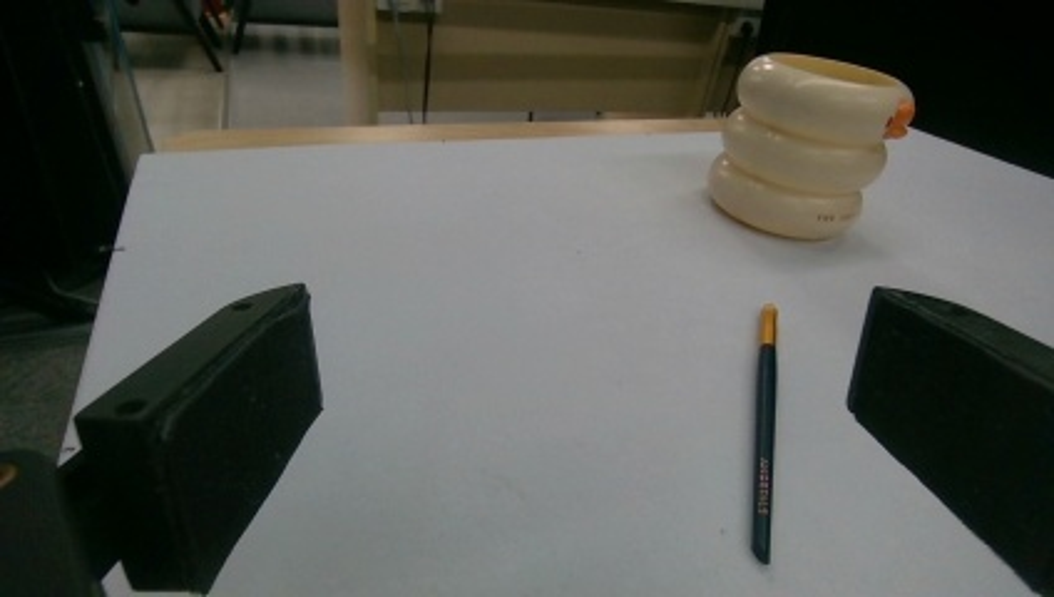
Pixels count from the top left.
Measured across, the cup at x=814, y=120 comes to 10 cm.
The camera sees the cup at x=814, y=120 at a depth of 31 cm.
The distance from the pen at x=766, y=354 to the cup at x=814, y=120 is 16 cm.
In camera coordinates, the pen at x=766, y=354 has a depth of 24 cm.
